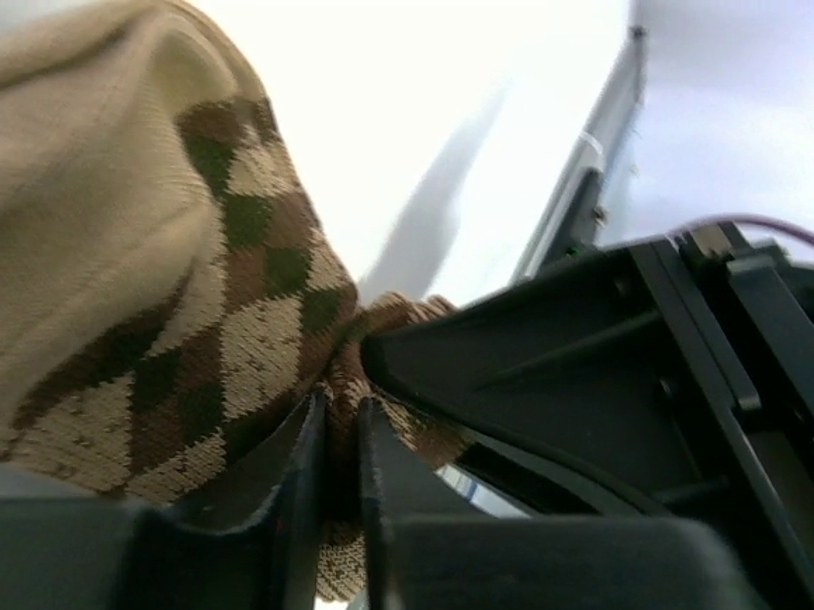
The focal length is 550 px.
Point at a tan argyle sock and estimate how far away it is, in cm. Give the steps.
Position in the image: (137, 294)
Edge pixels: (86, 486), (249, 67)
Span in the image = √((249 - 86)² + (486 - 67)²) = 450 px
Physical span ≈ 8.7 cm
Distance = focal length × physical span / span in the image = 550 × 8.7 / 450 = 10.6 cm
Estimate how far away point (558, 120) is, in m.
0.335
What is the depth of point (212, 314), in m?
0.115
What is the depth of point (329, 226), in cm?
16.1
